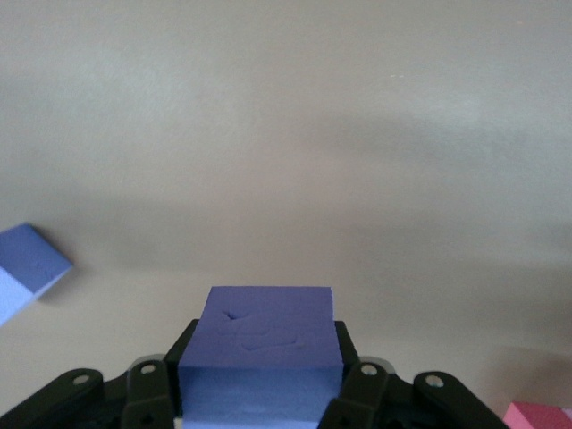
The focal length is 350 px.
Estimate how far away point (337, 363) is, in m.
0.12
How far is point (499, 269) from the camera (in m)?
0.36
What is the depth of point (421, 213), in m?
0.34
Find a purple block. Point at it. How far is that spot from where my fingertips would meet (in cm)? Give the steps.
Where the fingertips would meet: at (267, 349), depth ≈ 16.4 cm
Purple block: at (261, 364), depth ≈ 11.6 cm
Forward = object depth − fingertip depth = 11.6 − 16.4 = -4.8 cm
Right of the fingertips ≈ 0.1 cm
Down from the fingertips ≈ -1.3 cm
Total distance = √(forward² + right² + down²) = √((-4.8)² + 0.1² + (-1.3)²) = 5.0 cm
